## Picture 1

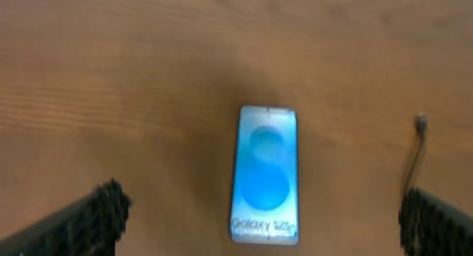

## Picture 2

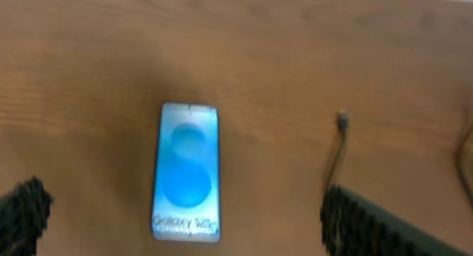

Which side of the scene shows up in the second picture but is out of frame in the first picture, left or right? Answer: Right
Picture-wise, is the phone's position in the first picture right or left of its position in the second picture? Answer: Right
